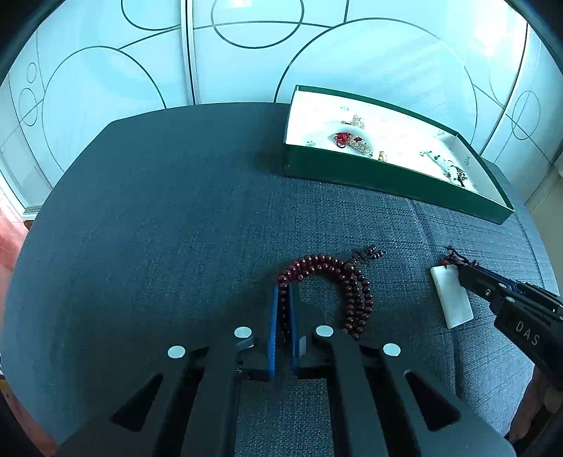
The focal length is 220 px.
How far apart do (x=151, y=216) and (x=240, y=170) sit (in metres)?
0.093

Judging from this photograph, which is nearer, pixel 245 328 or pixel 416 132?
pixel 245 328

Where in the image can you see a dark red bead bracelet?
(352, 281)

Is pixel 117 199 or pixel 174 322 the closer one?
pixel 174 322

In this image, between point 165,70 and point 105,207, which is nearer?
point 105,207

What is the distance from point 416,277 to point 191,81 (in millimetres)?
444

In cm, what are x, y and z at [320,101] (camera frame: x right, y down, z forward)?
(5.8, -21.9, 29.8)

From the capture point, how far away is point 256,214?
0.167m

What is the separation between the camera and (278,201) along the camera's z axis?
0.176m

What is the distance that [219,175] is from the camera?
0.191 meters

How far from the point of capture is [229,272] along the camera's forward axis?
0.137m

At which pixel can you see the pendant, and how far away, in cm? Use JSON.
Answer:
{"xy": [452, 299], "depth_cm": 12.8}

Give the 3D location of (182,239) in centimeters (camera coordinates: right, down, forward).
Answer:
(-7.6, 0.2, 14.9)

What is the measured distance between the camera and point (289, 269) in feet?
0.447

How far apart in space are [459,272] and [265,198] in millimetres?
182

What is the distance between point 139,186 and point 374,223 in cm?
22.8

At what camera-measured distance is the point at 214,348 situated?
6.6 cm

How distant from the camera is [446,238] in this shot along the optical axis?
0.168 metres

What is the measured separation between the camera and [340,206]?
178 mm
